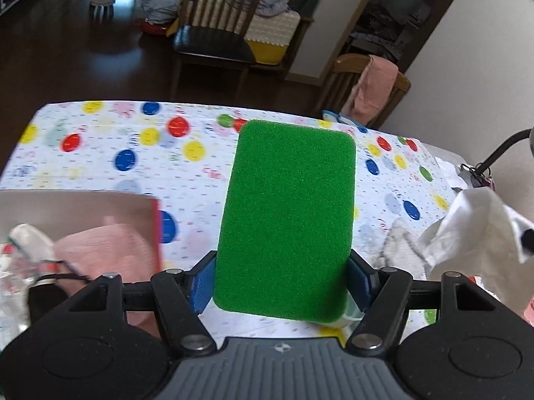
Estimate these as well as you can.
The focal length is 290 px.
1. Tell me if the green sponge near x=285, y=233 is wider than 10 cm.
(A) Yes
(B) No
(B) No
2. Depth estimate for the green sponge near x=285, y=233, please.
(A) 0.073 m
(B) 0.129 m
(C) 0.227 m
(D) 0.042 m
(B) 0.129 m
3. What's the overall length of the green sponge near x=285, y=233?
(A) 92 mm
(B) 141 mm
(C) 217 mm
(A) 92 mm
